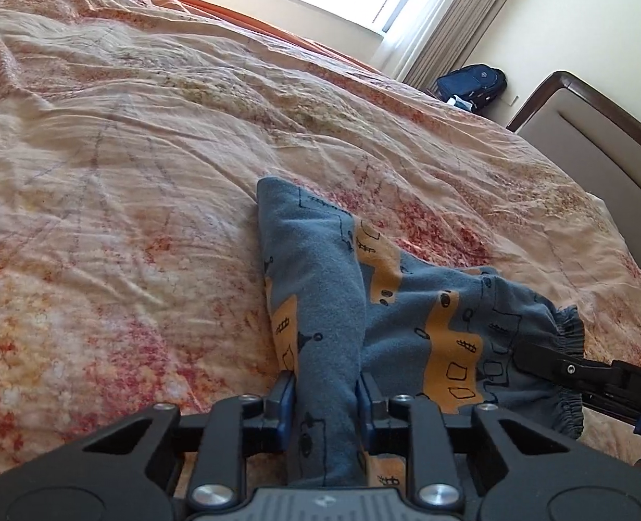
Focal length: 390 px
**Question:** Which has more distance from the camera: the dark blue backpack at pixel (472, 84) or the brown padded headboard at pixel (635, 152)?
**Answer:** the dark blue backpack

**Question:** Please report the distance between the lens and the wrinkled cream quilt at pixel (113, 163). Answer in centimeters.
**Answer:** 21.0 centimeters

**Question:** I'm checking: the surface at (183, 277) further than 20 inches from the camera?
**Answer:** no

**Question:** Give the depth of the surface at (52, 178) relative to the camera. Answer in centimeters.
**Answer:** 18.0 centimeters

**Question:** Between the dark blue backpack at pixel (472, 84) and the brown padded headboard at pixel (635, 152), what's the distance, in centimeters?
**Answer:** 122.4 centimeters

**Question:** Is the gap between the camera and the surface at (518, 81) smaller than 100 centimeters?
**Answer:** no

